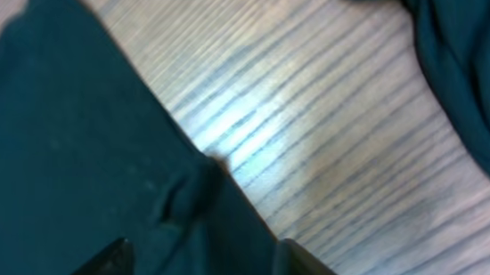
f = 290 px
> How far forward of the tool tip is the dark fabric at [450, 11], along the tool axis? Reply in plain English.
It's 0.064 m.
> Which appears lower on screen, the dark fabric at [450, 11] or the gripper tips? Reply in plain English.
In the photo, the gripper tips appear lower than the dark fabric at [450, 11].
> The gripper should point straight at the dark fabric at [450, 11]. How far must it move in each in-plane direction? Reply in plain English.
0.105 m to the right and 0.073 m up.
